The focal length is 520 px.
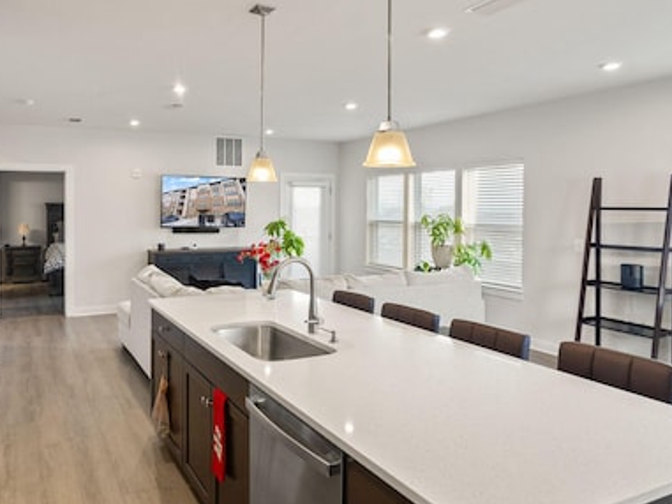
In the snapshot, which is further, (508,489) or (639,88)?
(639,88)

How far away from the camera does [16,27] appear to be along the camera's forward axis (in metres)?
2.82

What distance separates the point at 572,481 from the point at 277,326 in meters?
1.66

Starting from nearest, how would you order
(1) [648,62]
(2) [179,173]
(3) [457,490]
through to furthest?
(3) [457,490] < (1) [648,62] < (2) [179,173]

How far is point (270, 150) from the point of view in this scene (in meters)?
8.32

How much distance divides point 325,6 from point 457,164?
4.30 m

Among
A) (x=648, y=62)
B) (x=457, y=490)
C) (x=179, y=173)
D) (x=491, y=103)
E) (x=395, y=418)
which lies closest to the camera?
(x=457, y=490)

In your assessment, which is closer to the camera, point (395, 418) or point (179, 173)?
point (395, 418)

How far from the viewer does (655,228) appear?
4935 millimetres

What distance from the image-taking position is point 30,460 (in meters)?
2.94

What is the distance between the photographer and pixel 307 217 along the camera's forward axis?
8784mm

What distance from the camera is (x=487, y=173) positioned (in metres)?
6.49

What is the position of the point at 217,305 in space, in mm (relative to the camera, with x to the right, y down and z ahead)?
(-744, 329, 3185)

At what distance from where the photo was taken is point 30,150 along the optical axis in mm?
6253

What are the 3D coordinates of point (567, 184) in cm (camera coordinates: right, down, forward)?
(224, -70, 554)

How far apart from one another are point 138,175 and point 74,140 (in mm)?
976

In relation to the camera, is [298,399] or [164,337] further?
[164,337]

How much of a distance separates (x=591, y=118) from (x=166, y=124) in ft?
15.8

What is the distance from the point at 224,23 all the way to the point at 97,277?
4.97 meters

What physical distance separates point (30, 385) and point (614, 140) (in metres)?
5.56

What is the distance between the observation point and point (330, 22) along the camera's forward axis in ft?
9.97

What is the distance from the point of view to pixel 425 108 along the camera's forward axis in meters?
5.89

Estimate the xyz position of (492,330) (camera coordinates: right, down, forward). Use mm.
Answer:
(707, 354, 2618)
